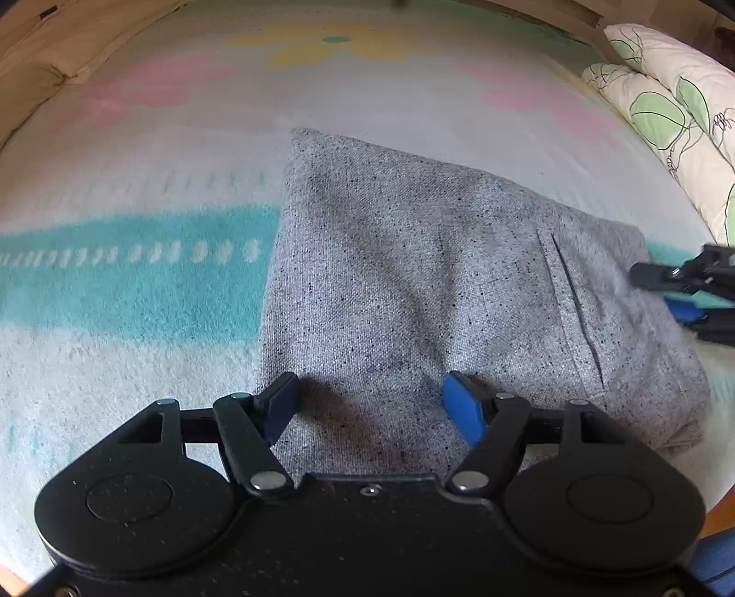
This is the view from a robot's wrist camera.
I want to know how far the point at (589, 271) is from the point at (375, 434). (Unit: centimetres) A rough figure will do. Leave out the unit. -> 18
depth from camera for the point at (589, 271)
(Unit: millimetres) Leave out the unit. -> 205
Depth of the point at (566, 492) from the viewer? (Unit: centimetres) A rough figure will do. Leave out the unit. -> 5
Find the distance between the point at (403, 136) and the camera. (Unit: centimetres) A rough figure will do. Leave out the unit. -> 27
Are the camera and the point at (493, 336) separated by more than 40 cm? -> No.
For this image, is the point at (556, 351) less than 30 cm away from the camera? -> Yes.
